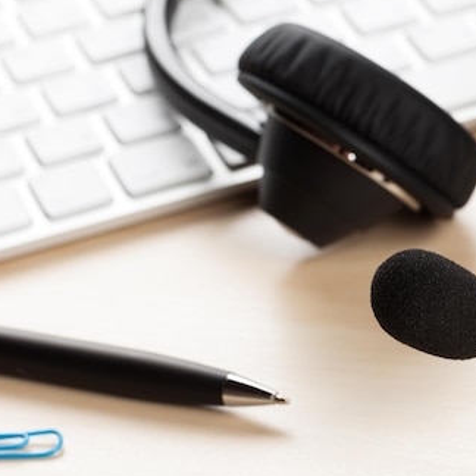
**Please, the length of the headphone ear cup at pixel (356,124)?**
6cm

**What's the range from the camera to the microphone at pixel (454,313)?**
44cm

